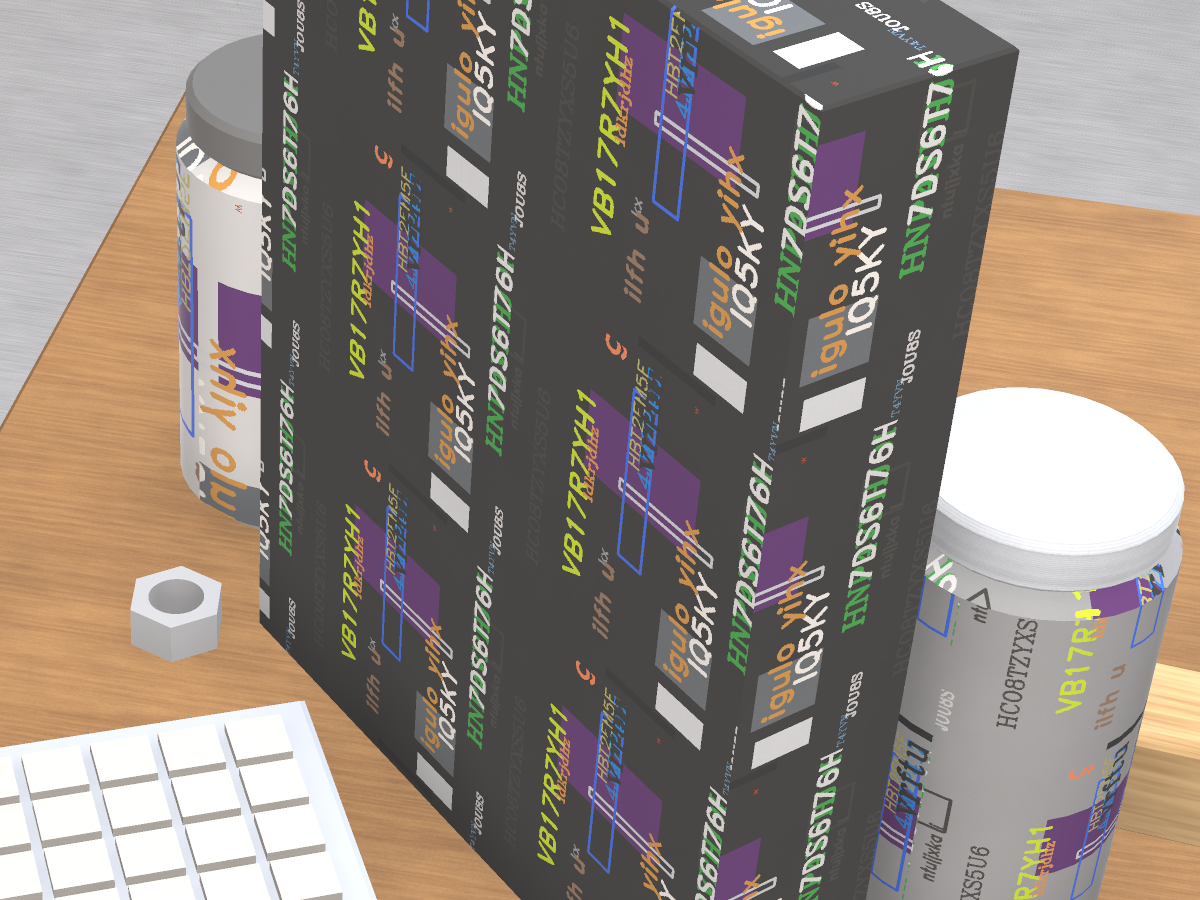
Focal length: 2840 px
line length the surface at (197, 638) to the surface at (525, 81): 26.3 cm
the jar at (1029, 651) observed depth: 69.9 cm
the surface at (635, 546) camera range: 67.2 cm
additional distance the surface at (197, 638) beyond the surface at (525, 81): 19.8 cm
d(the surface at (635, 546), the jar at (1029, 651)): 10.4 cm
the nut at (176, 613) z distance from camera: 86.6 cm
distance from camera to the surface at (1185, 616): 90.2 cm
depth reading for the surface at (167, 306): 100.2 cm
